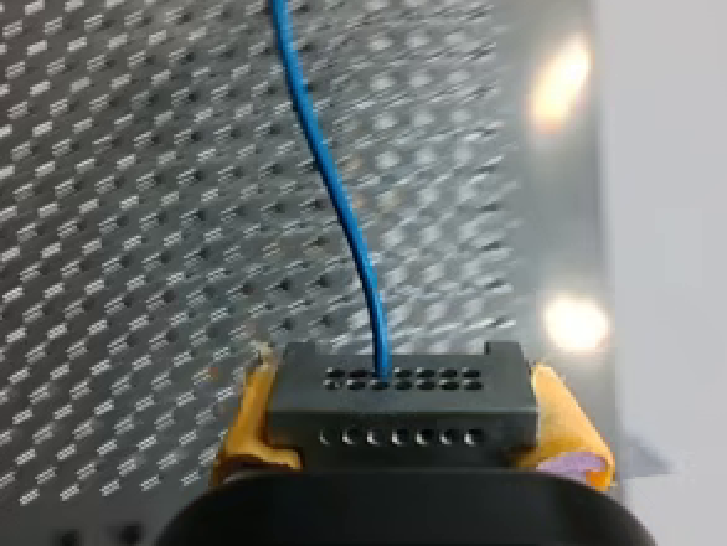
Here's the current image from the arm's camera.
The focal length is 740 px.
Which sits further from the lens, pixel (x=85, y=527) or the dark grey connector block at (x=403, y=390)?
For the dark grey connector block at (x=403, y=390) versus pixel (x=85, y=527), the deeper object is pixel (x=85, y=527).
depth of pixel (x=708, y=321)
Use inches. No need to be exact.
From the viewpoint of this photo, pixel (x=708, y=321) is 15 in away.
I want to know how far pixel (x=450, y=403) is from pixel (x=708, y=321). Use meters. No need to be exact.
Measured point to point, pixel (x=450, y=403) and pixel (x=708, y=321) are 0.32 m apart.
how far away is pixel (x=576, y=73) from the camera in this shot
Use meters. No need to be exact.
The camera is separated from pixel (x=576, y=73) by 0.39 m.
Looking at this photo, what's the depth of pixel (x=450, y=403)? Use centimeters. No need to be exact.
Seen from the camera, pixel (x=450, y=403) lies at a depth of 11 cm.
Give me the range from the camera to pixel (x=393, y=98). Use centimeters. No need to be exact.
In this image, the depth of pixel (x=393, y=98) is roughly 39 cm.
